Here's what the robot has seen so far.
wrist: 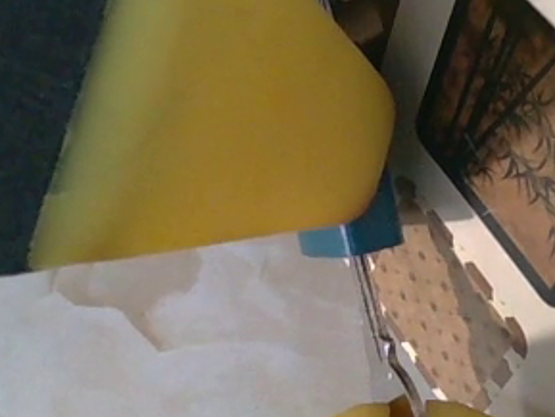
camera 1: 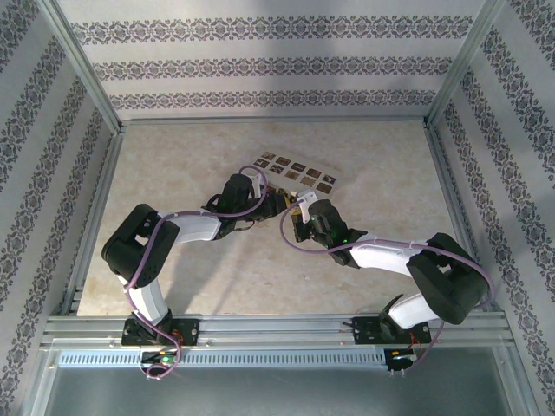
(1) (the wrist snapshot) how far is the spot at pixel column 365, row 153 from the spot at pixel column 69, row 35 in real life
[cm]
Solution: 3.6 cm.
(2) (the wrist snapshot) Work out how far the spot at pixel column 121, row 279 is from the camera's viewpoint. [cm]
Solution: 19.9 cm.
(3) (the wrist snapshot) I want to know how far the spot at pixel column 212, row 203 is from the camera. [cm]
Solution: 6.5 cm.
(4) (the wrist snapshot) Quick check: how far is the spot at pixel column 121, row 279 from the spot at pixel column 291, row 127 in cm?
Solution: 13.8 cm.
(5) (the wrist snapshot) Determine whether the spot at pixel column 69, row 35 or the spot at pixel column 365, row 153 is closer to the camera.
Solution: The spot at pixel column 69, row 35.
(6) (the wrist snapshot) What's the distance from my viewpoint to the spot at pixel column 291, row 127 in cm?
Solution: 7.0 cm.
